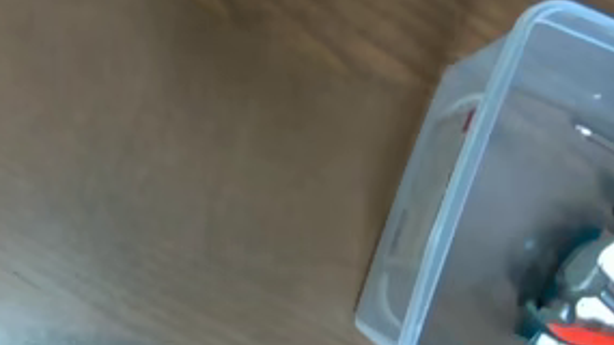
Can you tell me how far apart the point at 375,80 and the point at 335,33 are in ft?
0.116

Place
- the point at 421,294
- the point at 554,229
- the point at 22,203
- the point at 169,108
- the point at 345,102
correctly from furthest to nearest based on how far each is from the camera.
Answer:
1. the point at 554,229
2. the point at 345,102
3. the point at 169,108
4. the point at 22,203
5. the point at 421,294

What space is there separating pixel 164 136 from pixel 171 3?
73 millimetres

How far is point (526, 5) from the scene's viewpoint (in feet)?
1.434

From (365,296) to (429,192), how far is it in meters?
0.084

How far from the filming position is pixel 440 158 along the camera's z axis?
355 millimetres

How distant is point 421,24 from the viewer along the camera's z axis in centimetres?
42.0

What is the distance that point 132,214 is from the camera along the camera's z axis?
0.371 meters

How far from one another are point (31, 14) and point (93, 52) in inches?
1.53

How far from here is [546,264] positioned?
436 millimetres

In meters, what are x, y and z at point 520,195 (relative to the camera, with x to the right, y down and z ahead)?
(0.120, 0.014, 0.433)

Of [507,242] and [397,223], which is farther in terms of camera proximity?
[507,242]

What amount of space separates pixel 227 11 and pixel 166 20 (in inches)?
1.33

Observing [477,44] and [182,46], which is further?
[477,44]

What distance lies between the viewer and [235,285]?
0.386 meters

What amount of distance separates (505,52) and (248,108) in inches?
5.33

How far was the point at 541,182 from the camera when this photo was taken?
43.7cm

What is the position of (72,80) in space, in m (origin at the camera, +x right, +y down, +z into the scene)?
(-0.126, -0.050, 0.365)

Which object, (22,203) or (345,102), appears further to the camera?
(345,102)

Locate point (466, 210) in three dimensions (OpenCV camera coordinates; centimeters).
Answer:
(8.9, 2.2, 42.4)

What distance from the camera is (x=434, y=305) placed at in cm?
41.7

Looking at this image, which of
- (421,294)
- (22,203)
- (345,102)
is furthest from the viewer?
(345,102)

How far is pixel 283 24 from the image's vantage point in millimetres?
398
